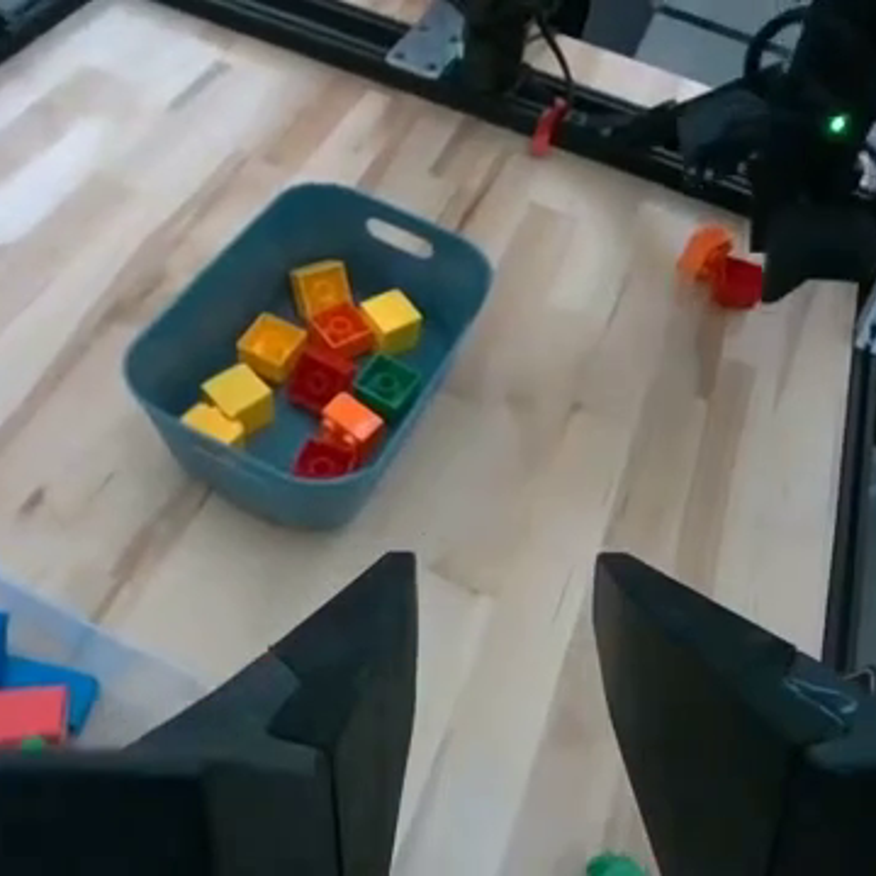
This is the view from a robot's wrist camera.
Along the approach vector, what's the offset from the TCP to the yellow block seen at [390, 312]?
Answer:
approx. 41.5 centimeters
Along the approach vector, what's the offset from the TCP to the red block seen at [324, 373]?
Answer:
approx. 37.5 centimeters
Along the approach vector, what's the offset from the TCP to the green block seen at [385, 380]?
Answer:
approx. 38.2 centimeters
Is my end effector aligned on the yellow block seen at [390, 312] inside 3 centimeters?
Answer:
no
Which way should the end effector shift to line up with the green block seen at [385, 380], left or right?
Answer:
left
How far should the hand move laterally to line up with the red block seen at [324, 373]?
Answer:
8.1 centimeters to the left
